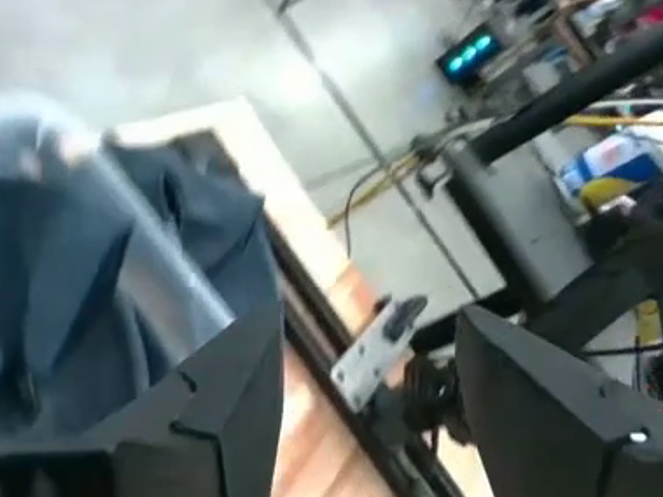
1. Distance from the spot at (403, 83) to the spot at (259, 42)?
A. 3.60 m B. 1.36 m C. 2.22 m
B. 1.36 m
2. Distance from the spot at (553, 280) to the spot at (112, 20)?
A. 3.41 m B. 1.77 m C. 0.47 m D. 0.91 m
B. 1.77 m
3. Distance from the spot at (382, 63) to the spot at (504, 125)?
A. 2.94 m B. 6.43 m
A. 2.94 m
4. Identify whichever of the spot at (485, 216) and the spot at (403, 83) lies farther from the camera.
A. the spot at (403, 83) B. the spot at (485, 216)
A. the spot at (403, 83)
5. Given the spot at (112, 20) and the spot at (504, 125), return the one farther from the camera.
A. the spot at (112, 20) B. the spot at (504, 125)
A. the spot at (112, 20)
